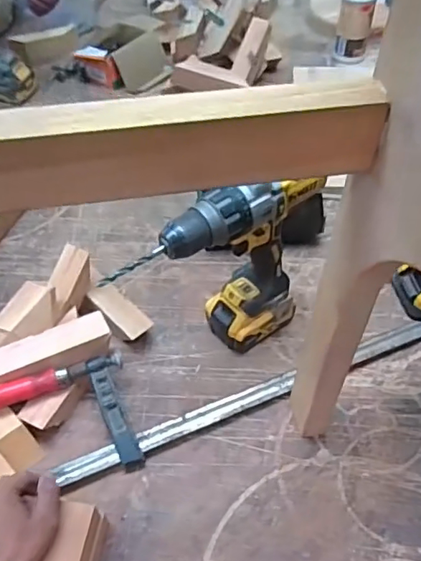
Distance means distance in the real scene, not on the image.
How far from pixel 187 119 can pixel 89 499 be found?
1.477 ft

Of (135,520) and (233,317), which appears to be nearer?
(135,520)

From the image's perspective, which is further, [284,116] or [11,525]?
[11,525]

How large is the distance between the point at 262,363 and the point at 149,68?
0.766 meters

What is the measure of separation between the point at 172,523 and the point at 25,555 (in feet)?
0.566

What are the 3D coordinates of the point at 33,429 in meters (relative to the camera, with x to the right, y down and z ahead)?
(-0.220, 0.186, 0.639)

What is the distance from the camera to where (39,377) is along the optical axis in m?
0.646

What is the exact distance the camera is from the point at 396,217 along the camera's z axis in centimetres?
36.7

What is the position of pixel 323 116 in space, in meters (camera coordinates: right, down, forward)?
(0.075, -0.106, 0.373)

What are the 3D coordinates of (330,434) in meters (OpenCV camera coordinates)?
(0.150, 0.194, 0.647)

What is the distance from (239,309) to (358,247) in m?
0.299

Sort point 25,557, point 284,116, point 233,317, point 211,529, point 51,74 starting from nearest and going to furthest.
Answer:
point 284,116 < point 25,557 < point 211,529 < point 233,317 < point 51,74

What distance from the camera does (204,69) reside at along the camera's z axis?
1.191 meters

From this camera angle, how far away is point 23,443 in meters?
0.629

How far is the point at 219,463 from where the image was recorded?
62.7cm

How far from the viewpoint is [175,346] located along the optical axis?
75.6cm

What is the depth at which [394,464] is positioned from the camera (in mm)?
623

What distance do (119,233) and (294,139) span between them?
0.574m

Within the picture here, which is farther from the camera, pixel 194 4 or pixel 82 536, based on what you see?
pixel 194 4

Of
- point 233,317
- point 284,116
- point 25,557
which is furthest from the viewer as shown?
point 233,317

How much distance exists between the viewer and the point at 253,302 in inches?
28.02

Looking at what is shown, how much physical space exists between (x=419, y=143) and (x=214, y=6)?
1082mm

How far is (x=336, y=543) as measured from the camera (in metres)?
0.558
